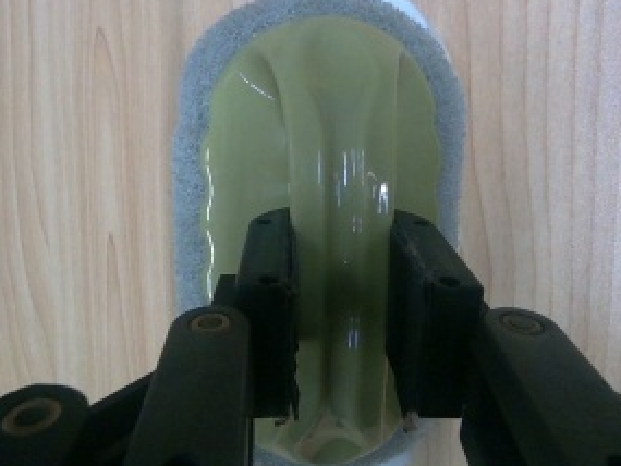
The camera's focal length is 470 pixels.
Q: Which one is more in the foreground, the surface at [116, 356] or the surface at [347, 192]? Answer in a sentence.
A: Looking at the surface at [116, 356] and the surface at [347, 192], the camera sits closer to the surface at [347, 192].
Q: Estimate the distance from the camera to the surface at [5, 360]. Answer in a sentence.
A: The surface at [5, 360] appears at a camera distance of 27.6 centimeters.
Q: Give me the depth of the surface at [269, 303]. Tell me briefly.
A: The surface at [269, 303] sits 7.6 centimeters from the camera.
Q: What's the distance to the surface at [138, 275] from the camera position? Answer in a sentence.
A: The camera is separated from the surface at [138, 275] by 22.6 centimeters.
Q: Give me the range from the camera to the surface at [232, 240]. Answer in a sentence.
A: Seen from the camera, the surface at [232, 240] lies at a depth of 11.7 centimeters.
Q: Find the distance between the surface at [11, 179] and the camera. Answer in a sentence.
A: The estimated depth of the surface at [11, 179] from the camera is 25.6 centimeters.
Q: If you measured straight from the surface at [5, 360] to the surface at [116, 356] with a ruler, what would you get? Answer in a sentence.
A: Measured in 3D, the distance from the surface at [5, 360] to the surface at [116, 356] is 9.3 centimeters.
